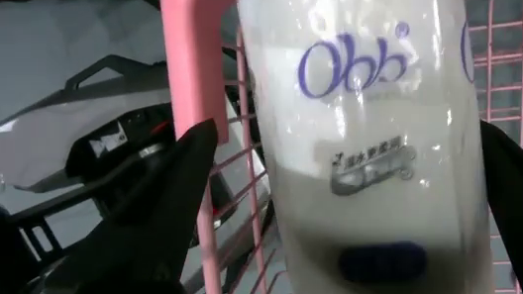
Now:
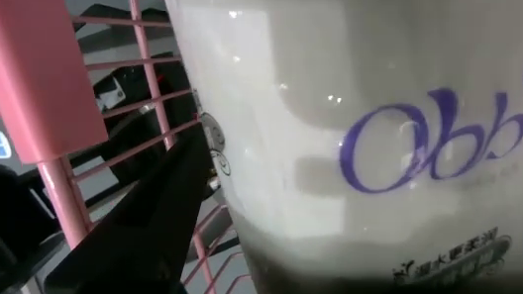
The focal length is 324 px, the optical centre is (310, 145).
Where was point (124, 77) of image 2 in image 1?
[129, 122]
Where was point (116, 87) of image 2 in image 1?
[119, 131]
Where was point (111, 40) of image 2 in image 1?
[123, 87]
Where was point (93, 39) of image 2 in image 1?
[104, 85]
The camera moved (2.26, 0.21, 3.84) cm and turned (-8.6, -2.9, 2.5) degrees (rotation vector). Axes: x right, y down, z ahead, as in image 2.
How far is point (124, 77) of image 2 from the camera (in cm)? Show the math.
In image 1: (129, 122)
Lens distortion: small
Corrected for the turn = (129, 122) rotated by (8.6, 2.9, -2.5) degrees = (145, 81)
Shift in x = 145 - 124 = 21 px
Pixels from centre = 145 - 310 = -165 px
Depth = (focal length × move right - pixels from centre × move ahead) / shift = (324 × 2.26 - (-165) × 3.84) / 21 = (732.24 - (-633.6)) / 21 = 1365.84 / 21 = 65.0 cm
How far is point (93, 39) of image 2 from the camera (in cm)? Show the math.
In image 1: (104, 85)
Lens distortion: small
Corrected for the turn = (104, 85) rotated by (8.6, 2.9, -2.5) degrees = (116, 45)
Shift in x = 116 - 93 = 23 px
Pixels from centre = 116 - 310 = -194 px
Depth = (focal length × move right - pixels from centre × move ahead) / shift = (324 × 2.26 - (-194) × 3.84) / 23 = (732.24 - (-744.96)) / 23 = 1477.2 / 23 = 64.2 cm
